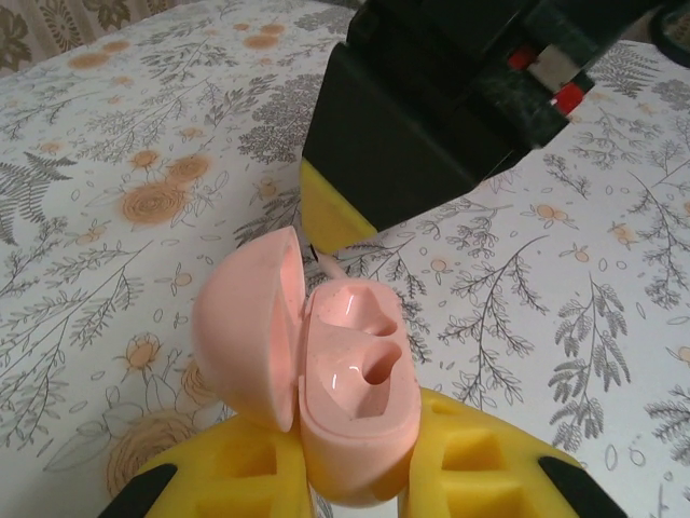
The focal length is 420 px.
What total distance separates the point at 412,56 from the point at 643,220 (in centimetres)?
24.1

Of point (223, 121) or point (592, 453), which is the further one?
point (223, 121)

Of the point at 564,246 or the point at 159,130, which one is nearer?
the point at 564,246

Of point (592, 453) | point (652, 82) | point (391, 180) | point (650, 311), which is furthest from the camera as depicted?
point (652, 82)

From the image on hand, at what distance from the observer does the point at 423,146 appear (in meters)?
0.12

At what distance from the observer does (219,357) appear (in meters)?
0.06

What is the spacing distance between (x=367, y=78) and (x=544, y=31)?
0.05 metres

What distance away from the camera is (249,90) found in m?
0.40

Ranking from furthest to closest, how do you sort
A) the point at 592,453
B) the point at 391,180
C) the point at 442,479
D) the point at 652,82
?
the point at 652,82 > the point at 592,453 > the point at 391,180 > the point at 442,479

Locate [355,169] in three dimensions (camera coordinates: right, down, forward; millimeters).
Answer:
(2, -28, 130)

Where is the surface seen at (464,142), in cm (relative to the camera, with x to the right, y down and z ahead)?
(3.3, -3.3, 11.8)

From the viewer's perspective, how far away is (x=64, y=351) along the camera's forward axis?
0.685 feet

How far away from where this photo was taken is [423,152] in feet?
0.39

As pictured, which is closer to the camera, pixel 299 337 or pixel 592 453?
pixel 299 337

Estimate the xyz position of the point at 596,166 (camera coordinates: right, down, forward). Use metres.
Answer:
(0.190, -0.071, 0.319)

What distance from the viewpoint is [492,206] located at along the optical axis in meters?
0.29

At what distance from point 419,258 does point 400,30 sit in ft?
0.50

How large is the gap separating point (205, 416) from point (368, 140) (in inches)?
5.57

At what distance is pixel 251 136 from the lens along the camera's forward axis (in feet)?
1.12

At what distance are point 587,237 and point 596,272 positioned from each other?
3.0cm

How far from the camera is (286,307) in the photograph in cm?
7.7

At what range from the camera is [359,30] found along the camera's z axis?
121 millimetres

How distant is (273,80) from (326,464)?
41.0 cm
